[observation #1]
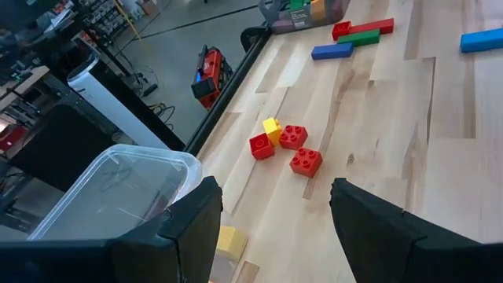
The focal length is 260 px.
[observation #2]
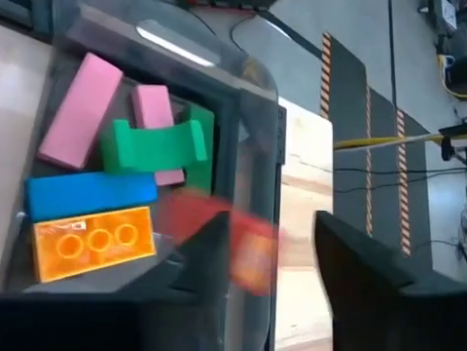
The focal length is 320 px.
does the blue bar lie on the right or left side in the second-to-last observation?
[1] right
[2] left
1
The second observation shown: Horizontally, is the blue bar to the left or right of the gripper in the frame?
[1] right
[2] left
2
